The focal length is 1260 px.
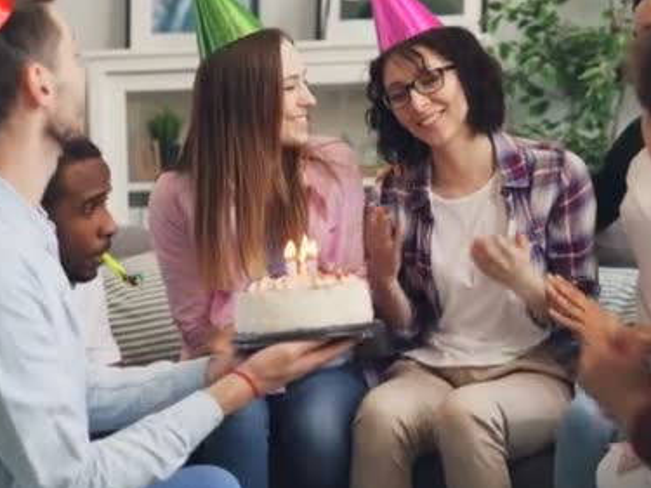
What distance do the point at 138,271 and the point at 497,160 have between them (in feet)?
3.23

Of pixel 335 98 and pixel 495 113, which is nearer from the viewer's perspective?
pixel 495 113

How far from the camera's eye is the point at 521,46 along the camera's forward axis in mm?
3850

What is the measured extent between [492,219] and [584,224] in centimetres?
18

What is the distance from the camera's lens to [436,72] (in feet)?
8.02

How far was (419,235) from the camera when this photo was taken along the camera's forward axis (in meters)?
2.46

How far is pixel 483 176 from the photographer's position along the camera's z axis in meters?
2.47

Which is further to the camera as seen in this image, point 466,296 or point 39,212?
point 466,296

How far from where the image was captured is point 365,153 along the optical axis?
14.2ft

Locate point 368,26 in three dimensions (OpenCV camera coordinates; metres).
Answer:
(0.15, -0.74, 4.30)

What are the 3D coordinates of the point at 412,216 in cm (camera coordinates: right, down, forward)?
(17, -5, 248)

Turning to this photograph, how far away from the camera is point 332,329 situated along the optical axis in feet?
6.23

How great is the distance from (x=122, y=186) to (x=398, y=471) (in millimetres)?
2478

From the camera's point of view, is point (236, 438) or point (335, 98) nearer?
point (236, 438)

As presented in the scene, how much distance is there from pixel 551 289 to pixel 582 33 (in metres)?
1.85

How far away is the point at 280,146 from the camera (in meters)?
2.53

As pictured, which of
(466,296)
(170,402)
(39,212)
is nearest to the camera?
(39,212)

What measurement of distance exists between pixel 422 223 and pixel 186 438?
97 centimetres

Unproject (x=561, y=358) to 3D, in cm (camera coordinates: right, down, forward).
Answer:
(45, 22, 239)

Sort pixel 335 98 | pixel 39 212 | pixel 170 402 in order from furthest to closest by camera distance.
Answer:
pixel 335 98, pixel 170 402, pixel 39 212

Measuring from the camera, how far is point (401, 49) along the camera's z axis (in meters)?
2.48

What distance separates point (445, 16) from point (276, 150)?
1.80 m

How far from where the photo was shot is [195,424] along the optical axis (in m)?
1.64
